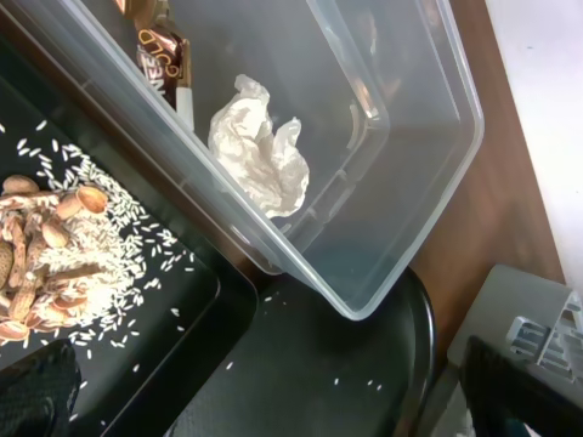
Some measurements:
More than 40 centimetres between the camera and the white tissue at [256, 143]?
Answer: No
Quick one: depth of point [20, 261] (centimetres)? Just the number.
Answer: 20.7
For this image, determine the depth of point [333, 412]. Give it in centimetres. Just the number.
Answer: 42.9
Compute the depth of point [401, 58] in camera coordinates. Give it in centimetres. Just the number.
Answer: 30.7
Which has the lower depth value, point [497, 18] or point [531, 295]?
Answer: point [497, 18]
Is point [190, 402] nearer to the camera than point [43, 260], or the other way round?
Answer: point [43, 260]
